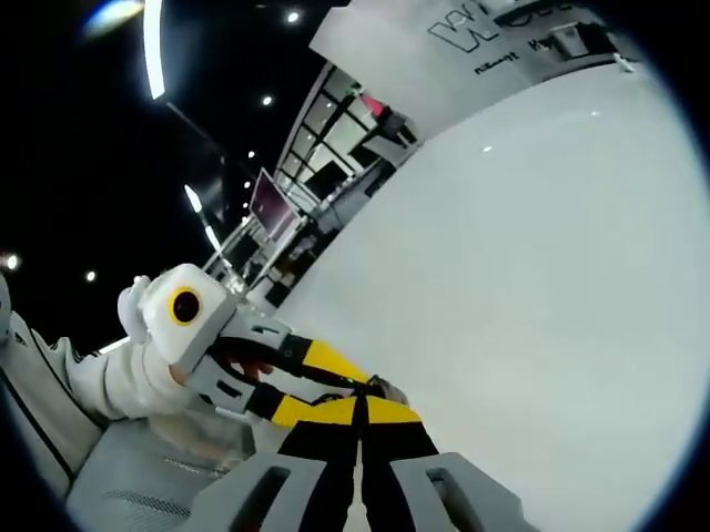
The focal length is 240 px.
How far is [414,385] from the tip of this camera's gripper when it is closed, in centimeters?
4.0

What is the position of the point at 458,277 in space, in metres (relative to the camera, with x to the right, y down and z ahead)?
(0.087, -0.002, 0.189)

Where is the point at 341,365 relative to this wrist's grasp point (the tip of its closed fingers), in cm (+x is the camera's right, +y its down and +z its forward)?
(-1.5, -0.7, 1.7)

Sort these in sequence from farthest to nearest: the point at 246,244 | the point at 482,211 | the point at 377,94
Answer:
the point at 246,244 → the point at 377,94 → the point at 482,211

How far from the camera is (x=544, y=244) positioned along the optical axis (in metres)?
0.134

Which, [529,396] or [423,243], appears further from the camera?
[423,243]

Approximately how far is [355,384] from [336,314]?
0.184 metres

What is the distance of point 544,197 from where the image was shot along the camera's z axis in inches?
6.29

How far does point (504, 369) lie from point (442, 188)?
0.340 m

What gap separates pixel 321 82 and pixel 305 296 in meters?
3.297

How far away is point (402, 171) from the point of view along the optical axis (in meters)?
0.790

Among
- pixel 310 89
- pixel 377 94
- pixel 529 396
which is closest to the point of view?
pixel 529 396

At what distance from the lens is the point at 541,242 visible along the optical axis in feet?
0.448

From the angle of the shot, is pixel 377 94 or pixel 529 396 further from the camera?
pixel 377 94

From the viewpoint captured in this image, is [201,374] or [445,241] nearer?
[201,374]

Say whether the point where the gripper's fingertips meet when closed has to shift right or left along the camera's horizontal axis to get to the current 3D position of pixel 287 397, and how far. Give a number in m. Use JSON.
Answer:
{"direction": "left", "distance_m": 0.047}

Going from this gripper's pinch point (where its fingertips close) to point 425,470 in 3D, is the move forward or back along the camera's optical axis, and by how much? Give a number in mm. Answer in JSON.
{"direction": "back", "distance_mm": 79}

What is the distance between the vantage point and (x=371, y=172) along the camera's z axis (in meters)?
2.003

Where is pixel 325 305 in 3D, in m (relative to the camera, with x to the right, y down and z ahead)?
(-0.052, 0.040, 0.372)

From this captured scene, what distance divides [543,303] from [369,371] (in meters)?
0.143

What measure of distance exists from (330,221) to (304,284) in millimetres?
1934

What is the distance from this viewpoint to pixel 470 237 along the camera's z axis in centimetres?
21.3

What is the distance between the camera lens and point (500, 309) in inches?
5.25

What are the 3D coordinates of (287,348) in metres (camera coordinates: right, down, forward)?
(-0.048, 0.047, 0.151)

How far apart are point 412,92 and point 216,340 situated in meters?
2.380

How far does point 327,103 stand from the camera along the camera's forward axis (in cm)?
266.5

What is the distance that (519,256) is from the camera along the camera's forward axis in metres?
0.148
